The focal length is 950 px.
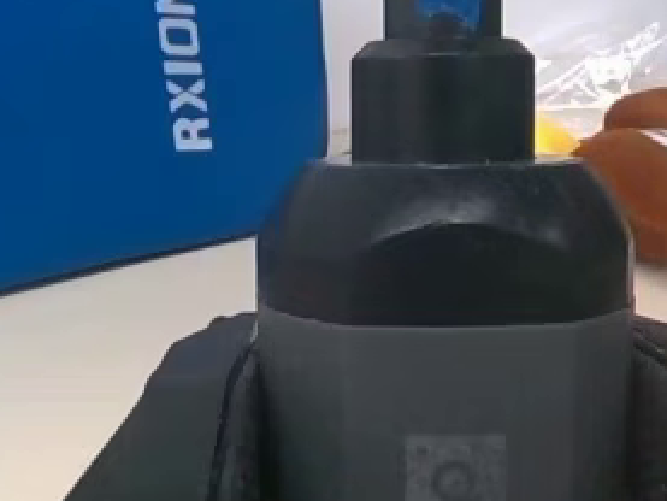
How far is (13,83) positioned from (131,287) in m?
0.103

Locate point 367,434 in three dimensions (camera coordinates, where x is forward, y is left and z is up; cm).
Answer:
(7.5, -0.3, -1.4)

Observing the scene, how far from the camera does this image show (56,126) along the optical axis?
415 millimetres

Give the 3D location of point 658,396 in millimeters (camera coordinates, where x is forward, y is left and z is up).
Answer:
(77, -26, -12)

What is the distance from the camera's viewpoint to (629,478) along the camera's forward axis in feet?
0.268

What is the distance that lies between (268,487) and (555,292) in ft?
0.098

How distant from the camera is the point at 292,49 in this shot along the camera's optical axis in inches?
17.91

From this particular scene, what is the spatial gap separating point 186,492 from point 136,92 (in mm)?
381

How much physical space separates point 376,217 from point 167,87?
374 millimetres

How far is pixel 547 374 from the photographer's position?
0.074 meters

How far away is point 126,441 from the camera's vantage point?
7.1 centimetres

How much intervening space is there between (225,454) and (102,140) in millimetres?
375

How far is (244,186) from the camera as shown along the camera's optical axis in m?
0.470

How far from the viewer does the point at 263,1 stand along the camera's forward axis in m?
0.440

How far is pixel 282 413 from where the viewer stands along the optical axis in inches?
3.15

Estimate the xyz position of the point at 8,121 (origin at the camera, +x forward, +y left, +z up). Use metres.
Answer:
(0.405, 0.136, 0.054)

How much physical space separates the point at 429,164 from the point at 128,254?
1.278 ft

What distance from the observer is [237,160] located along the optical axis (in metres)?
0.463
